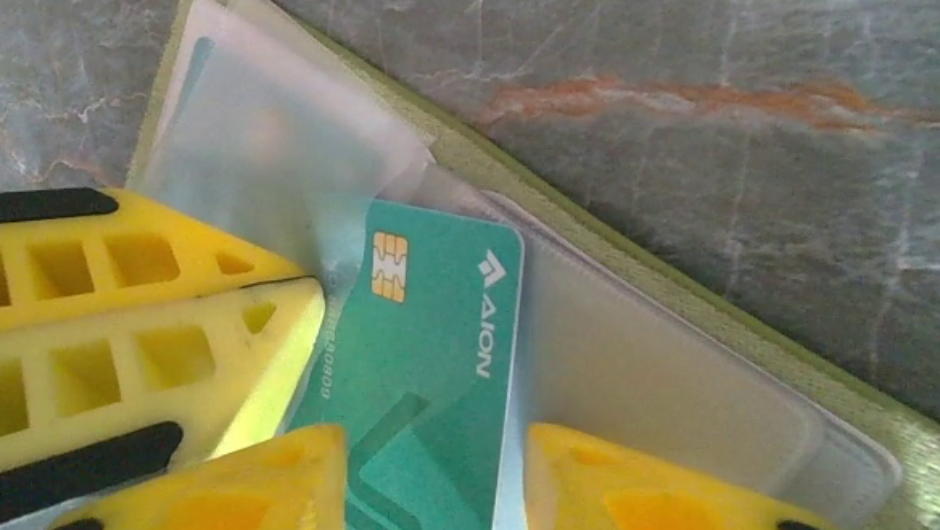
Question: Robot, how far are your fingertips from the teal card at x=428, y=303? (in inches) Roughly is fine. Number only.
Answer: 1

Question: need to line the fingers up with the wallet at x=654, y=369, which way, left or right?
Answer: right

Question: From the camera's perspective on the wrist, up or down to point at the wallet at x=654, y=369?
Answer: up

